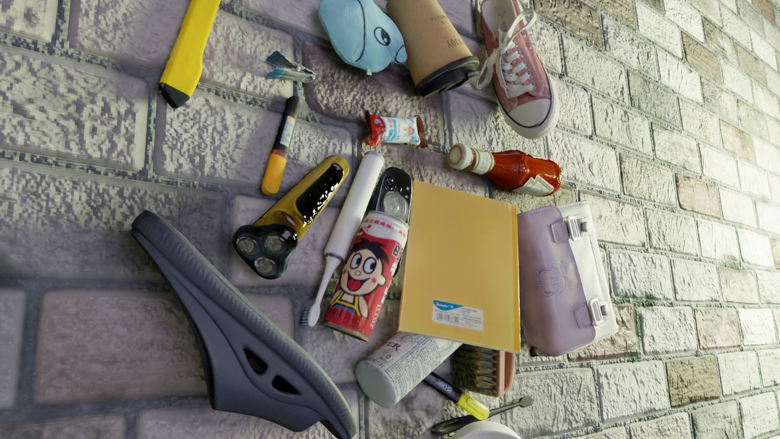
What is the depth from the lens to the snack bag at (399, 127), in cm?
70.3
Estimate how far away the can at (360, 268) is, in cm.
60.2
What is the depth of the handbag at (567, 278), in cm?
78.4
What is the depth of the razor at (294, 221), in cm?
57.8
